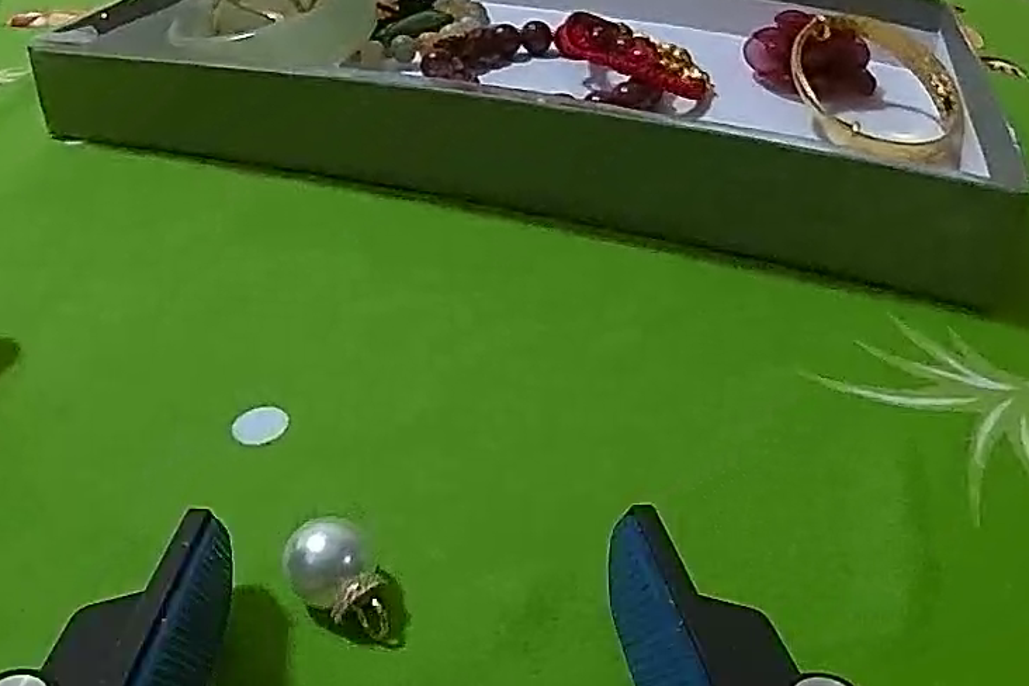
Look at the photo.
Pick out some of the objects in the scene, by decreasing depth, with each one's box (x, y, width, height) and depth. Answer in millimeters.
1. brown bead bracelet: [419, 20, 136, 62], 284 mm
2. red bead bracelet: [744, 8, 133, 93], 258 mm
3. gold bangle: [789, 14, 177, 149], 247 mm

